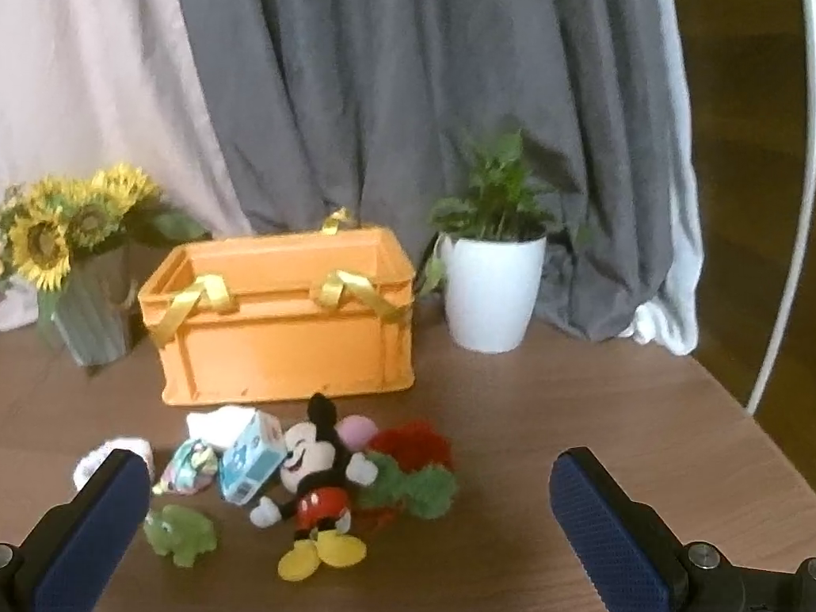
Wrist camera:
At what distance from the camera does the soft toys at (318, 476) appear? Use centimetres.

Maybe 37.5 cm.

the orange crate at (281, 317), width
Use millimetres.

I'd estimate 277 mm.

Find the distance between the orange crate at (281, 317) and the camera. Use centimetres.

I'd estimate 49.4 cm.

